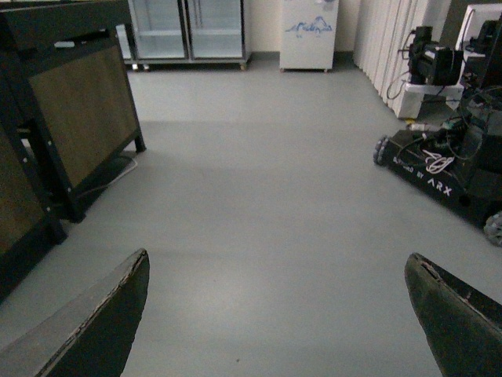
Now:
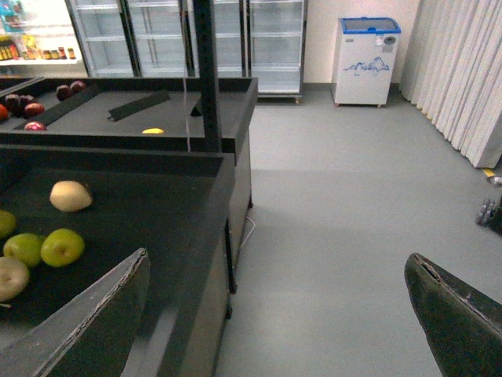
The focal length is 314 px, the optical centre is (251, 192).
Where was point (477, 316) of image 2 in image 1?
on the gripper
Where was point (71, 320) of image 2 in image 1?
on the gripper
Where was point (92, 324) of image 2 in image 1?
on the gripper
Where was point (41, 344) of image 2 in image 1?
on the gripper
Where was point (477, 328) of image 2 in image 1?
on the gripper
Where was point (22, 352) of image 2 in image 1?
on the gripper
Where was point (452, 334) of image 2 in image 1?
on the gripper
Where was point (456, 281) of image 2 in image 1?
on the gripper
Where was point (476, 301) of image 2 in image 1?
on the gripper
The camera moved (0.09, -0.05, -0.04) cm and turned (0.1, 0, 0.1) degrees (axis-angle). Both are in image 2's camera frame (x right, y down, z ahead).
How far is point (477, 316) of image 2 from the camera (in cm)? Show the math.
Match in image 1: it moves with the camera, so can't triangulate
Depth: about 7.1 cm
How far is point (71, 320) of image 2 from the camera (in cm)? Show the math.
Match in image 1: it moves with the camera, so can't triangulate
Depth: about 6.8 cm
